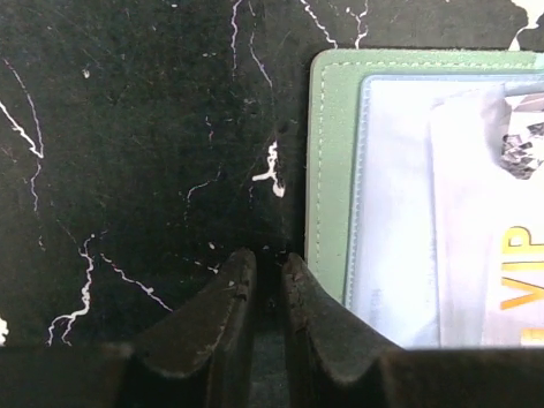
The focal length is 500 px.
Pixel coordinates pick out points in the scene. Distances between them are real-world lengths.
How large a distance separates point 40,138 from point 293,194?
0.07 meters

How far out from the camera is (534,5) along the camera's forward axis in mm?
123

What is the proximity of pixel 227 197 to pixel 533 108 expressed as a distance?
86mm

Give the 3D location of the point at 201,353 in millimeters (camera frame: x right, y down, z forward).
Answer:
(-11, 23, 77)

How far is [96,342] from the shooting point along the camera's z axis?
0.16 metres

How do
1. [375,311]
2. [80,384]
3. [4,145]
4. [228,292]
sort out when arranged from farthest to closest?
1. [375,311]
2. [4,145]
3. [228,292]
4. [80,384]

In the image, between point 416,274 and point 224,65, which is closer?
point 224,65

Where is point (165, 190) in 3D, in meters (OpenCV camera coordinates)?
(-0.030, -0.004, 0.140)

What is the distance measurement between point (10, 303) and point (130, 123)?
71 mm

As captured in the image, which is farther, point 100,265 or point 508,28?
point 100,265

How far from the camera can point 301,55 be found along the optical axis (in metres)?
0.13

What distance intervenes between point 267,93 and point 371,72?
0.090ft

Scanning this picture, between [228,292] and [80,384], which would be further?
[228,292]

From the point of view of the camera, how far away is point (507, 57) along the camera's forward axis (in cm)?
12.8

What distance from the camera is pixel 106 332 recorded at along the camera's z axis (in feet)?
0.52

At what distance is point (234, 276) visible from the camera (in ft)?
0.40

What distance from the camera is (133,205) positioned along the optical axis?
0.14 meters

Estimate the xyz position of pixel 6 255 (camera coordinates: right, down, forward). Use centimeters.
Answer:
(-7.9, 1.5, 14.7)

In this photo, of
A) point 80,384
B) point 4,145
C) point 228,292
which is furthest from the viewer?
point 4,145

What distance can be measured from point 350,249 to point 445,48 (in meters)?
0.06

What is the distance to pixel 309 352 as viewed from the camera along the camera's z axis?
7.8cm

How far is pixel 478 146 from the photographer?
13.5 centimetres

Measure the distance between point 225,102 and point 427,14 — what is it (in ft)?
0.18
